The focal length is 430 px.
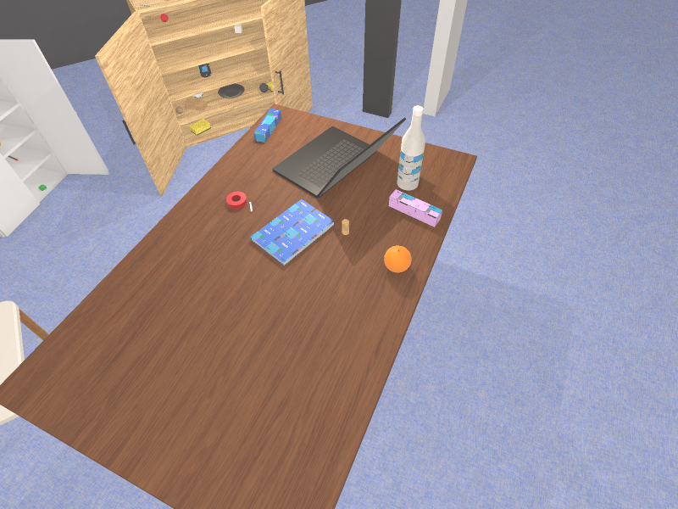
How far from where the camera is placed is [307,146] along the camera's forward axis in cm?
166.2

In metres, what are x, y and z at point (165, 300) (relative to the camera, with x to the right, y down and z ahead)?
(-0.503, 0.134, 1.246)

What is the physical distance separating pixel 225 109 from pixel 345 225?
168.8 centimetres

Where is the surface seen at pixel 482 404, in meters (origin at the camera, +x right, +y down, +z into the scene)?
(0.556, 0.579, 1.661)

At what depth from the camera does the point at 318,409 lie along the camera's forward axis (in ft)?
3.422

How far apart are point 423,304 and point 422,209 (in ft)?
2.224

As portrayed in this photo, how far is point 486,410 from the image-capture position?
1647 mm

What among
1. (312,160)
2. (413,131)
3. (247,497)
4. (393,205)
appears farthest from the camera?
(312,160)

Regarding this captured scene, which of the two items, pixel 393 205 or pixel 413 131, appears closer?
pixel 413 131

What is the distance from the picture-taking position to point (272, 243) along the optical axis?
135.3cm

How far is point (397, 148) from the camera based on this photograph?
1664 millimetres

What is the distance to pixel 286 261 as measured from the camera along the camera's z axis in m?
1.315

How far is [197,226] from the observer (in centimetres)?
142.5

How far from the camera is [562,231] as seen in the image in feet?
7.231

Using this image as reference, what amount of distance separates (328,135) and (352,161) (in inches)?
16.28

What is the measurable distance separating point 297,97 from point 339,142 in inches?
46.58

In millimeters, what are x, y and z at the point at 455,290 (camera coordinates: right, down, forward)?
(541, 167, 1990)

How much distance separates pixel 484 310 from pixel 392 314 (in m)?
0.876

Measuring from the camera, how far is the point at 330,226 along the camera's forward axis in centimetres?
141.2

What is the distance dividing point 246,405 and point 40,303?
149.5 centimetres

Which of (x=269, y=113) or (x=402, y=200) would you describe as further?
(x=269, y=113)

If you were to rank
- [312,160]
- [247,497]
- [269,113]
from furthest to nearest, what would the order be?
[269,113]
[312,160]
[247,497]

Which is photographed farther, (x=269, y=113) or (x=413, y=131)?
(x=269, y=113)
